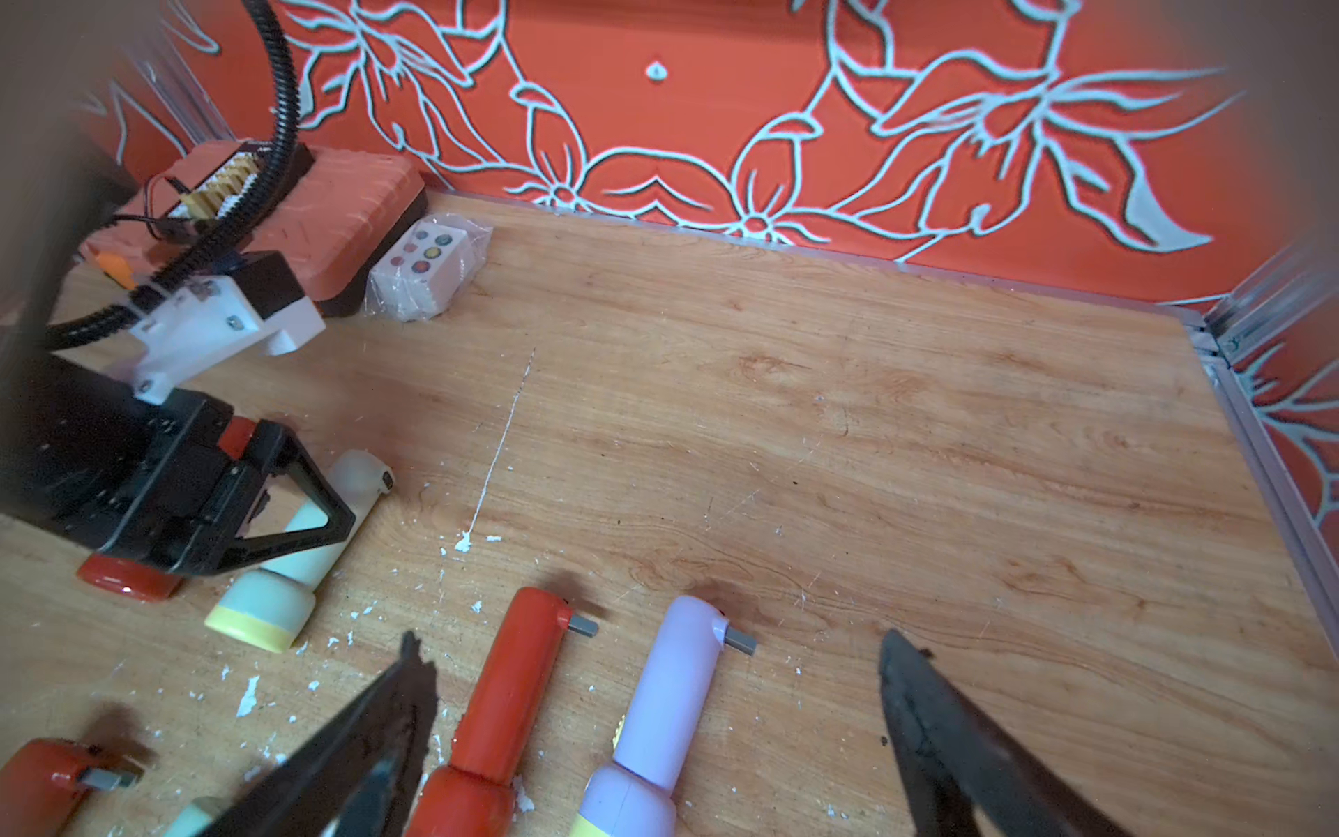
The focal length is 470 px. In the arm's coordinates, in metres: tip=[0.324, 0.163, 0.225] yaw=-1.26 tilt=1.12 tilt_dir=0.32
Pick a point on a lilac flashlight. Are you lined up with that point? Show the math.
Lilac flashlight: pixel (667, 697)
Going straight down, the gripper lands at: (666, 749)
Gap right in the picture ≈ 0.001 m
Gap up in the picture ≈ 0.022 m
Picture right, in the arm's axes = (cos(yaw), sin(yaw)) = (cos(-1.26), sin(-1.26)) = (0.306, -0.952)
Picture up, in the arm's axes = (-sin(yaw), cos(yaw)) = (0.952, 0.306)
Move = gap right × picture right + gap up × picture up = 0.001 × (0.306, -0.952) + 0.022 × (0.952, 0.306) = (0.021, 0.006) m
New position = tip + move = (0.324, 0.163) + (0.021, 0.006) = (0.345, 0.169) m
Length of the move = √(0.021² + 0.006²) = 0.022 m
Lined up (within 0.02 m)? 0.022 ≥ 0.02, so no
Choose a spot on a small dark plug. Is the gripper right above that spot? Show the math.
Small dark plug: pixel (386, 477)
Going straight down, the gripper lands at: (666, 749)
Gap right in the picture ≈ -0.208 m
Gap up in the picture ≈ 0.157 m
Picture right, in the arm's axes = (cos(yaw), sin(yaw)) = (cos(-1.26), sin(-1.26)) = (0.306, -0.952)
Picture up, in the arm's axes = (-sin(yaw), cos(yaw)) = (0.952, 0.306)
Move = gap right × picture right + gap up × picture up = -0.208 × (0.306, -0.952) + 0.157 × (0.952, 0.306) = (0.086, 0.246) m
New position = tip + move = (0.324, 0.163) + (0.086, 0.246) = (0.410, 0.409) m
Length of the move = √(0.086² + 0.246²) = 0.261 m
Lined up (within 0.02 m)? 0.261 ≥ 0.02, so no
